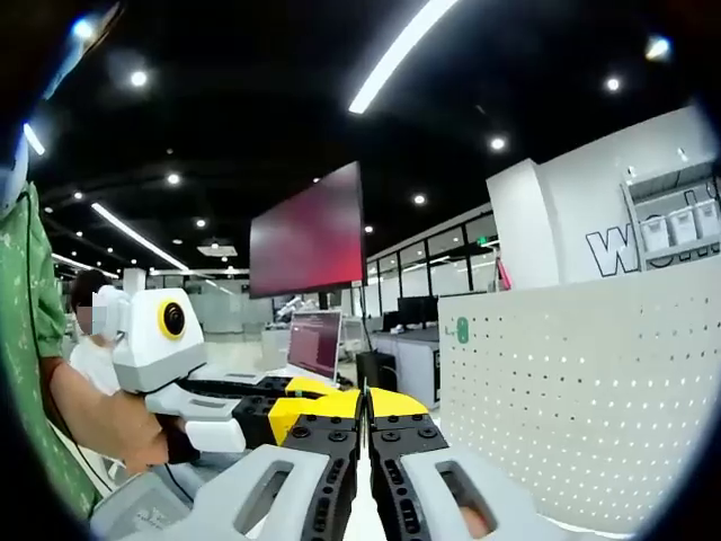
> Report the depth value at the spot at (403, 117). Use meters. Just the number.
2.0
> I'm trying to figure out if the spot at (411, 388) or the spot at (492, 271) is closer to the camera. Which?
spot at (411, 388)
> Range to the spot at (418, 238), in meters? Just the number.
4.9
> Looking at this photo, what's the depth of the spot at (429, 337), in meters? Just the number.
2.3
